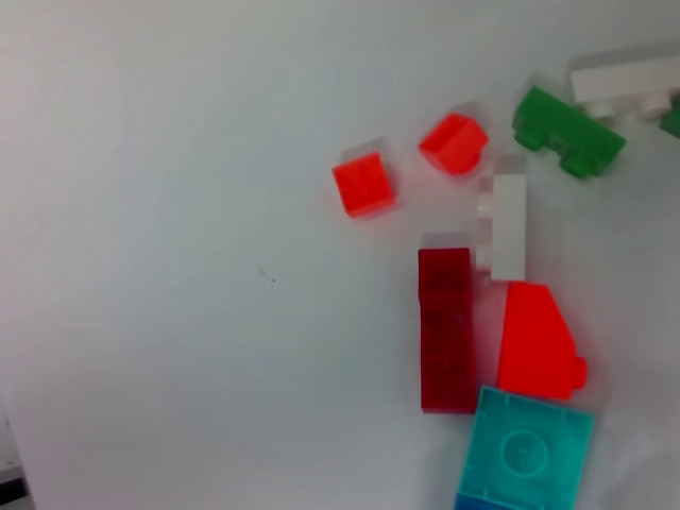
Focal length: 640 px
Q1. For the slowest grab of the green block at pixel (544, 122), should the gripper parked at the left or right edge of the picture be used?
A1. left

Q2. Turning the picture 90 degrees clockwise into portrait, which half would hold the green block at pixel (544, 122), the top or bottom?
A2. bottom

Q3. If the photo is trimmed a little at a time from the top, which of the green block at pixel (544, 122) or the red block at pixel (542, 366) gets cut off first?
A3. the green block

